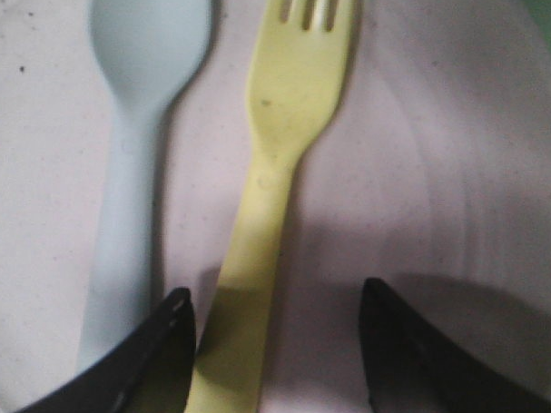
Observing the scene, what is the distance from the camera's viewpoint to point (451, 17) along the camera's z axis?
0.113 m

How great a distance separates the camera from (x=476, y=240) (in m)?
0.119

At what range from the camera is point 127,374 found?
7.5cm

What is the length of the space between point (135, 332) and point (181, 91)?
65mm

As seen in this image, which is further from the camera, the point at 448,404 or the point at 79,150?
the point at 79,150

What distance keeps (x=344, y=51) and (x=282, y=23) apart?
18 millimetres

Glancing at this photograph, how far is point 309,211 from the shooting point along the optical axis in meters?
0.123

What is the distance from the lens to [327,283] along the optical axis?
125 mm

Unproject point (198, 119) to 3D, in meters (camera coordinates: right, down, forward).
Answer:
(-0.021, -0.024, 0.122)

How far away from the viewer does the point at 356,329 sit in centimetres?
12.5

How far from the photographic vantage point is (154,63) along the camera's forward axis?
0.117 m

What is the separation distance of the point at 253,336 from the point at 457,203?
2.53 inches

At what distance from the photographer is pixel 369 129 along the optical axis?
11.8cm

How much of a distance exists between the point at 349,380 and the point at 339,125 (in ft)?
0.232

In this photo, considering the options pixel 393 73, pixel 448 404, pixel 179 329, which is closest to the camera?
pixel 448 404

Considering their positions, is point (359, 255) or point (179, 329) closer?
point (179, 329)

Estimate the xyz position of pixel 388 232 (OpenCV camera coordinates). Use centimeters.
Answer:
(3.1, 0.7, 12.1)

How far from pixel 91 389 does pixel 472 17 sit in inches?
4.60

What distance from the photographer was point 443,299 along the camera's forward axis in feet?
0.397

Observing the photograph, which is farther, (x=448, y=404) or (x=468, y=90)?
(x=468, y=90)

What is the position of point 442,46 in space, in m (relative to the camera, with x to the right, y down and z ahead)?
(0.043, -0.041, 0.114)

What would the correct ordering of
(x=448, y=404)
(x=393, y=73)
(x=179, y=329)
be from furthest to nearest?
1. (x=393, y=73)
2. (x=179, y=329)
3. (x=448, y=404)

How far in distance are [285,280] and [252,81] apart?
55 mm
